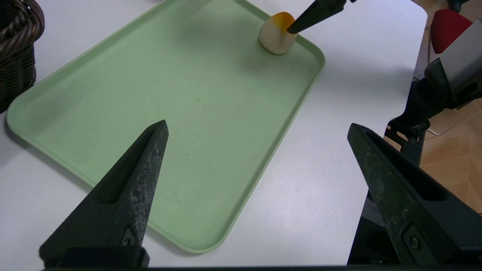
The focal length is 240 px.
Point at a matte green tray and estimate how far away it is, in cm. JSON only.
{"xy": [183, 70], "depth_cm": 34.1}
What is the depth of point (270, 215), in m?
0.28
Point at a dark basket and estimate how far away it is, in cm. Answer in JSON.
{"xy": [22, 20], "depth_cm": 20.3}
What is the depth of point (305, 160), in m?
0.33
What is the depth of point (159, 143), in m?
0.11
